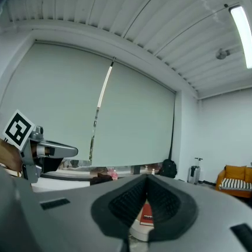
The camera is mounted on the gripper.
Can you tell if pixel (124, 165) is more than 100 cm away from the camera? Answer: Yes.
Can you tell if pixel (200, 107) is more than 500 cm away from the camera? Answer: No.
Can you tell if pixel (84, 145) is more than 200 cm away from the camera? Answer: No.
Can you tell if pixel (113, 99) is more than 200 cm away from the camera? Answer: No.
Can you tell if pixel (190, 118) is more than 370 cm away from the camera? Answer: No.
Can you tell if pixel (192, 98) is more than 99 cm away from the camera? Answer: Yes.
